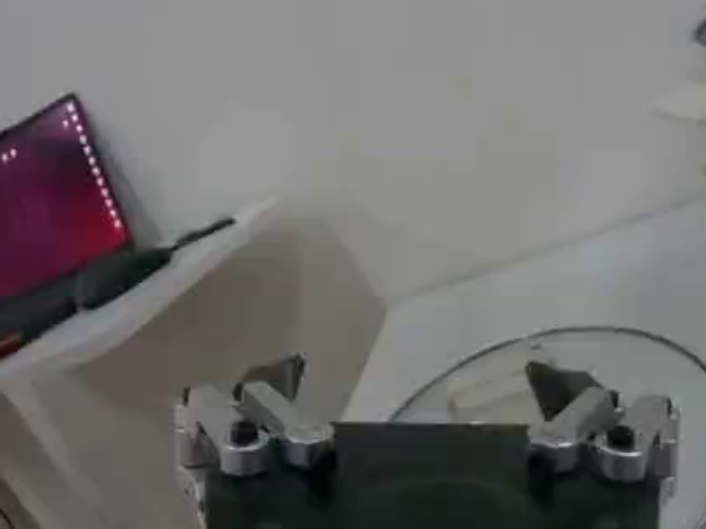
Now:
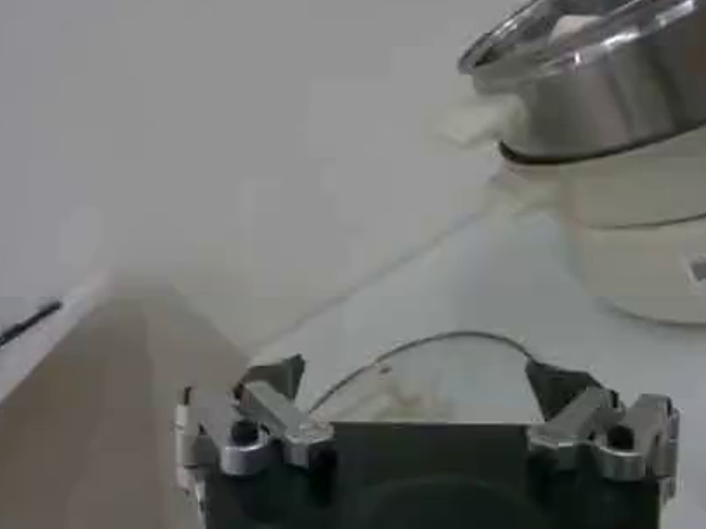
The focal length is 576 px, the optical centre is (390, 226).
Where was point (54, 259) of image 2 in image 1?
[234, 178]
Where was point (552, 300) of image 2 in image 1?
out of view
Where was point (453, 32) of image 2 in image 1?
[671, 6]
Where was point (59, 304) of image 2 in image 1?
[232, 220]
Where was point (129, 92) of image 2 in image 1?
[326, 31]
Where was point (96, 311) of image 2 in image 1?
[260, 233]
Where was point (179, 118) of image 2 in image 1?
[368, 63]
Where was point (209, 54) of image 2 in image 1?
[408, 3]
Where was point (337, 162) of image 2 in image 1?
[514, 129]
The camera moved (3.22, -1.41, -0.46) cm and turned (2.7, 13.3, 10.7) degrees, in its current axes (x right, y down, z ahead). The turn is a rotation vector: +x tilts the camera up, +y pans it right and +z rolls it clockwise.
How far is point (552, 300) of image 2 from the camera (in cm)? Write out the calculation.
In image 1: out of view, so can't triangulate
Depth by eye ≈ 50.7 cm
